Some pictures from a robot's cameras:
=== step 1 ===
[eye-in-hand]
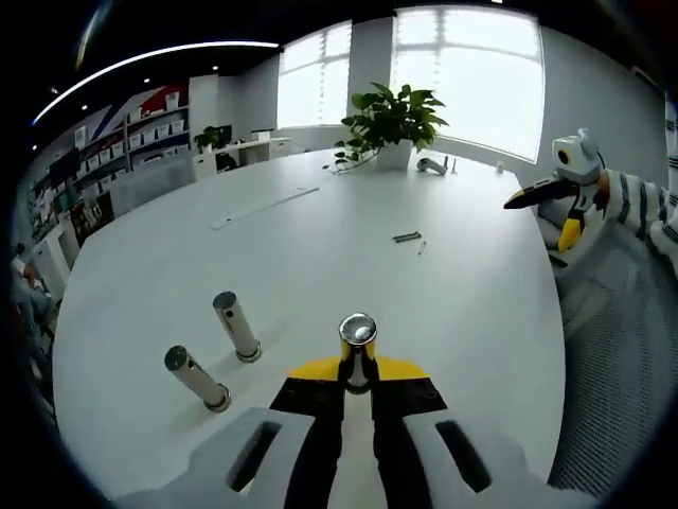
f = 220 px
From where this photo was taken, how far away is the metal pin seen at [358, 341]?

about 7.9 cm

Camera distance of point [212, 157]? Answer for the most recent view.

about 209.3 cm

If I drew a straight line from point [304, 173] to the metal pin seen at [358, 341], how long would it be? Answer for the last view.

about 74.1 cm

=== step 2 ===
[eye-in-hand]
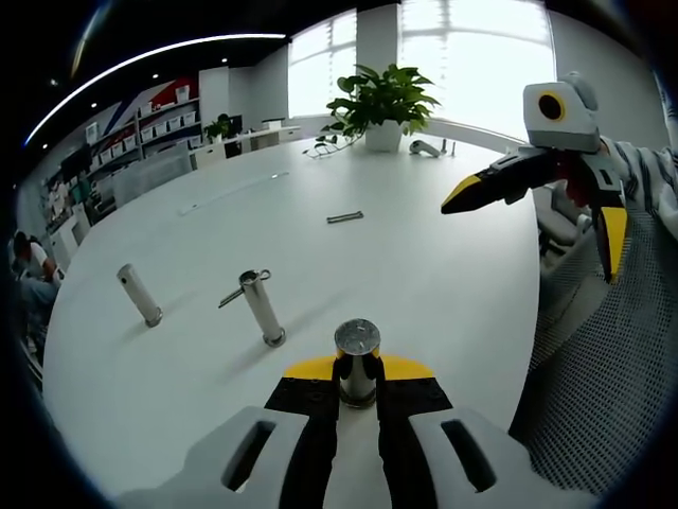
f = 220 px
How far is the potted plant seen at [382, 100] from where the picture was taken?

about 62.3 cm

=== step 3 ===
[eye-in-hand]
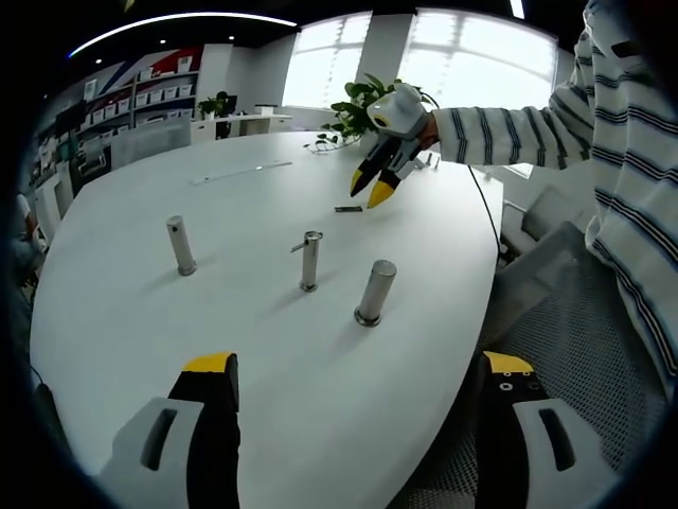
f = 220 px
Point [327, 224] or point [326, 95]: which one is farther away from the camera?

point [326, 95]

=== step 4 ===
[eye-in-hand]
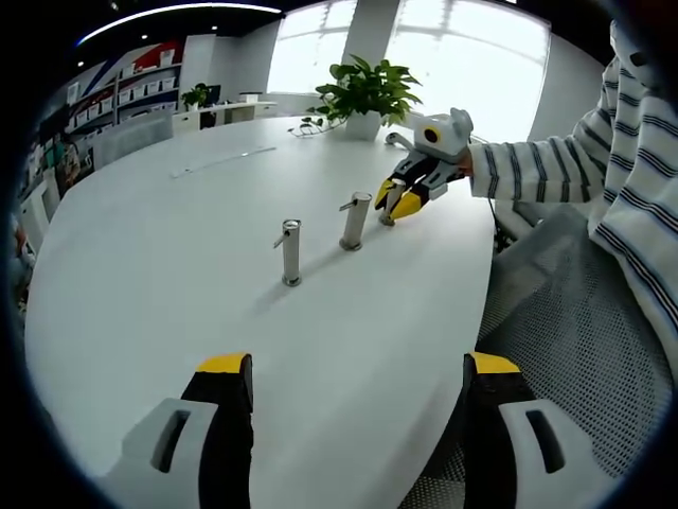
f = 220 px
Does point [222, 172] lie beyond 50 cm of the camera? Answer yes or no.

no

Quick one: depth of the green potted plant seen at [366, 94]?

about 64.8 cm

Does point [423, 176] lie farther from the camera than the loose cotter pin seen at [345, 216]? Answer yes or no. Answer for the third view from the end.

yes

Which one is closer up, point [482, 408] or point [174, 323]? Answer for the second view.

point [482, 408]

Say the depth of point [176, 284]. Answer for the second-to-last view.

about 18.6 cm

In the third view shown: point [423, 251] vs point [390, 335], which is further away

point [423, 251]

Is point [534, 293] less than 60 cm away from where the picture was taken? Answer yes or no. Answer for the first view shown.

yes

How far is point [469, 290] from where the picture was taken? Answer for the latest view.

about 24.6 cm

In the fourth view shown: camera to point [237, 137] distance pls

about 60.8 cm

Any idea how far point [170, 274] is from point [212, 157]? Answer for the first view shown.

about 264.3 cm

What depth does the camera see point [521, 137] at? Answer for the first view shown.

about 153.9 cm

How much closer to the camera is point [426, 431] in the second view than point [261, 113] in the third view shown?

278.8 cm

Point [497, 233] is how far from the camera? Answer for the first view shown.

about 39.4 cm

